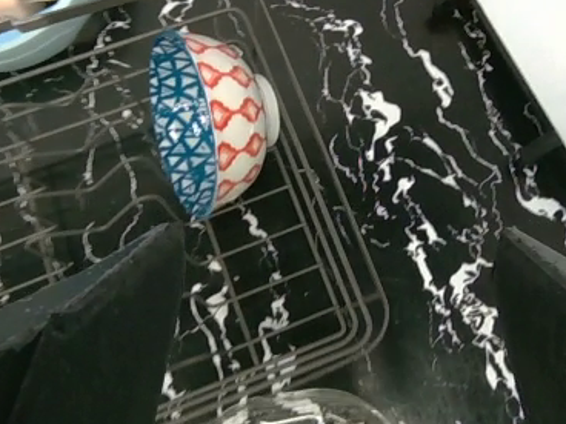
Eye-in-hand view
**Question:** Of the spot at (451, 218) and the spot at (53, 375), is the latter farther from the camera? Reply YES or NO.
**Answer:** NO

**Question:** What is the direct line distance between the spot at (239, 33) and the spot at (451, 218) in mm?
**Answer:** 225 mm

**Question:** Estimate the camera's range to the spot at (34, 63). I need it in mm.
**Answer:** 485 mm

